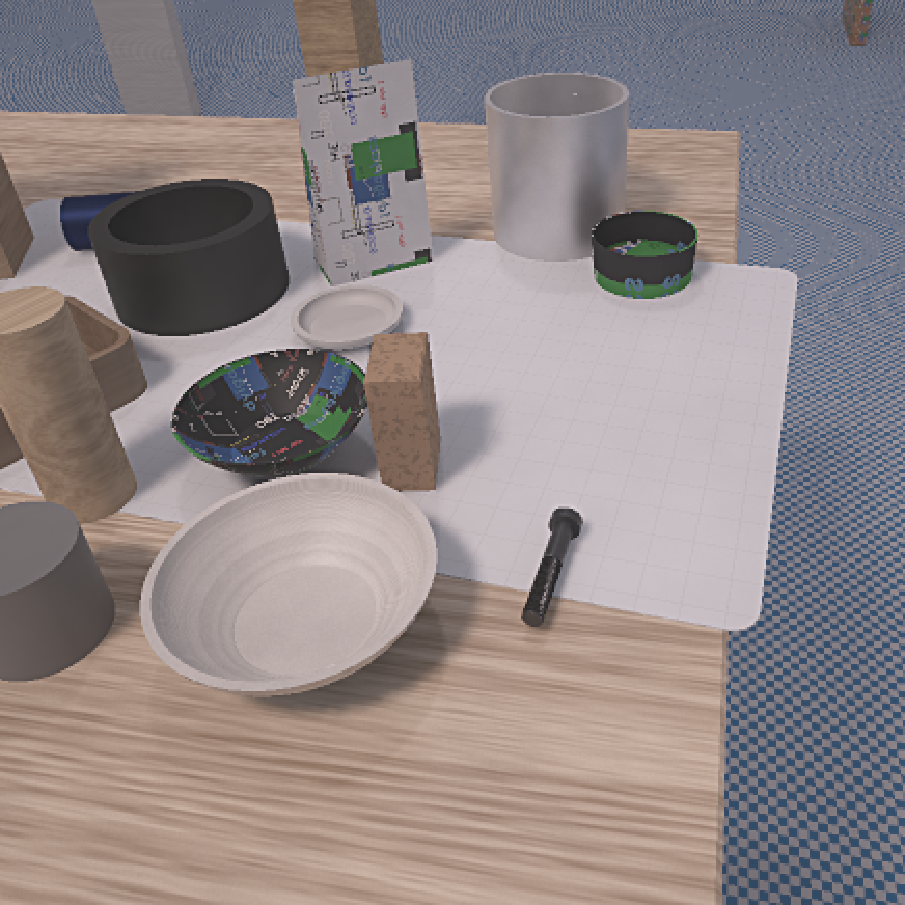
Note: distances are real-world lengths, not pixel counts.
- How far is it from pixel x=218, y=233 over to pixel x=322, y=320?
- 6.8 cm
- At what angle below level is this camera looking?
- 39 deg
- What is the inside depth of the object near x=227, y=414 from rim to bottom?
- 2.2 cm
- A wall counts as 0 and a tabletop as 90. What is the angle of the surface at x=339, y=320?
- 90 deg
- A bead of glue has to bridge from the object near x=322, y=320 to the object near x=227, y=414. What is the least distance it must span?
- 4.1 cm
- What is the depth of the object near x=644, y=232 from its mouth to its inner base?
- 1.9 cm
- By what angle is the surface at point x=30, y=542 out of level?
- 0 deg
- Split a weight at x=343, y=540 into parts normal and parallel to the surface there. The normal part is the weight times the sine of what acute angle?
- 47 deg
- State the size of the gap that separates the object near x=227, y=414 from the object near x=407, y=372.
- 0.5 cm
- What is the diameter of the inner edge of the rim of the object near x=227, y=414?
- 7.9 cm
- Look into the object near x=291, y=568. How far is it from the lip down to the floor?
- 2.4 cm
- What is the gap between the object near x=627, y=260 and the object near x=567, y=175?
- 0.6 cm
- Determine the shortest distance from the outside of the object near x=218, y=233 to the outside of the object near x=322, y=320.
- 2.5 cm
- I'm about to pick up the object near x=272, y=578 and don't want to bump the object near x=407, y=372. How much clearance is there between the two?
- 2.2 cm
